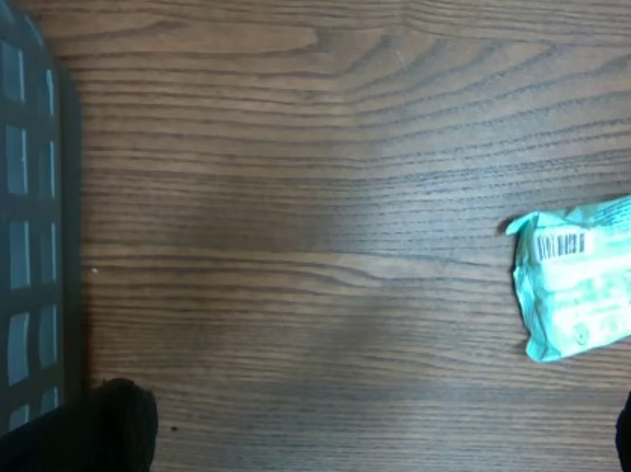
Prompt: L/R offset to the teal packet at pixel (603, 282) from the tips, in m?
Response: 0.112 m to the right, roughly.

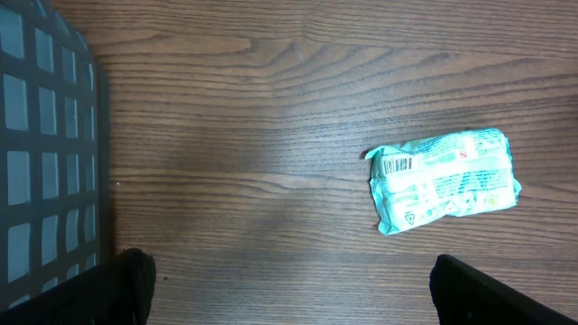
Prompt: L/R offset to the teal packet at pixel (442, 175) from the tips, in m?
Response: 0.131 m to the right, roughly.

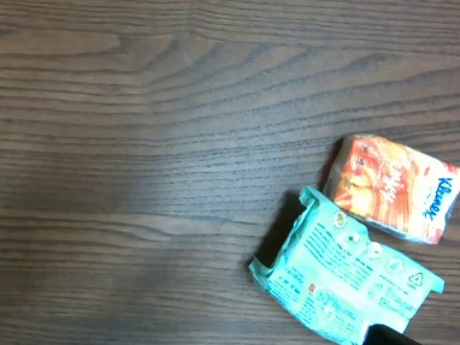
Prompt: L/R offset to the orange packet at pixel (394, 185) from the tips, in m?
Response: 0.143 m to the right, roughly.

